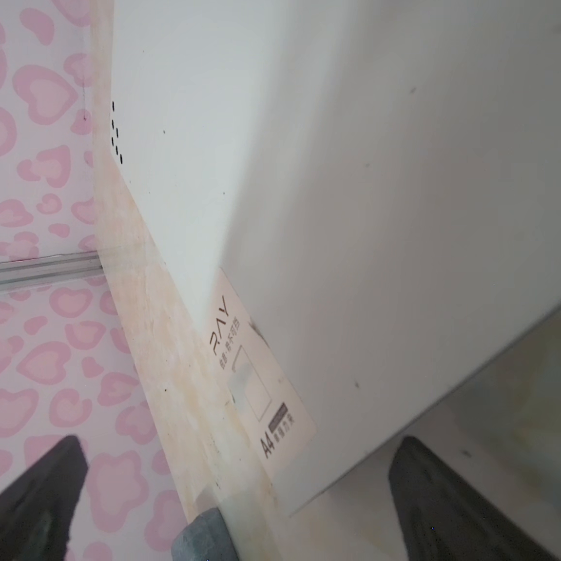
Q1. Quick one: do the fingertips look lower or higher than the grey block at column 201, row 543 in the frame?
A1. higher

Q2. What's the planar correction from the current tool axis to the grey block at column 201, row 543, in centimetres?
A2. left: 2.5, down: 19.8

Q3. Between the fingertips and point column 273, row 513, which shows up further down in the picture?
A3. point column 273, row 513

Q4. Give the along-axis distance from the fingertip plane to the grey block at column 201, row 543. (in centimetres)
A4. 7.4

